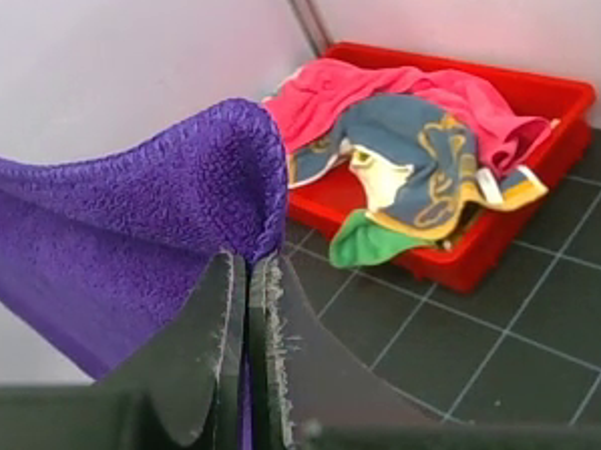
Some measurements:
Input: Can you measure point x=197, y=35 to point x=415, y=37? (Unit: inches)
Output: 11.6 in
Input: Can you measure point x=435, y=372 to point x=413, y=155? (Unit: inches)
Output: 10.8 in
Input: Can you measure point x=296, y=292 to point x=300, y=250? (Unit: inches)
Output: 35.6 in
Input: Would you say point x=296, y=292 sits under 2 in away from the camera? True or false?
Output: false
Input: Which one is more in the foreground, point x=435, y=372 or point x=415, y=37?
Output: point x=435, y=372
